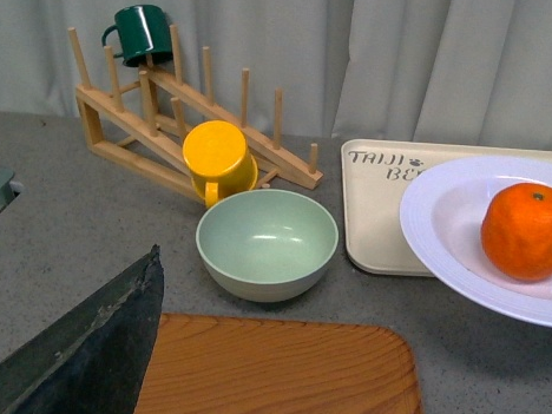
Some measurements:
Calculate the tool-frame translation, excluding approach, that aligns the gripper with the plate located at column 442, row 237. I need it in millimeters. The in-plane displacement from the gripper axis to the plate located at column 442, row 237 amounts to 108 millimeters to the right and 187 millimeters down.
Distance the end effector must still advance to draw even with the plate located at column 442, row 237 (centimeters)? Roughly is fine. Still 27 centimeters.
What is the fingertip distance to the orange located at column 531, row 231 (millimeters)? It's 340 millimeters.
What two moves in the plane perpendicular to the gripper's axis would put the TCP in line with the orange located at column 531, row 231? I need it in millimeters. It's 174 millimeters to the right and 164 millimeters down in the gripper's frame.
